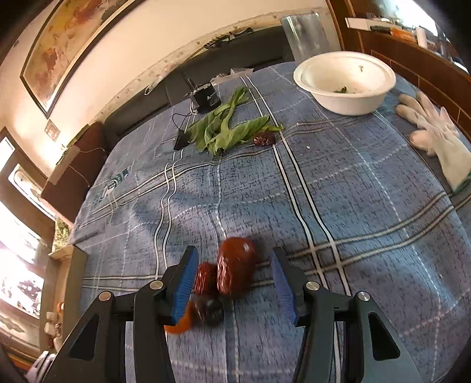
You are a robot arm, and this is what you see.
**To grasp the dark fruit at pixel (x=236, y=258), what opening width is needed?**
~1.1 in

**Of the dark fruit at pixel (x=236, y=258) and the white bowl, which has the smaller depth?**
the dark fruit

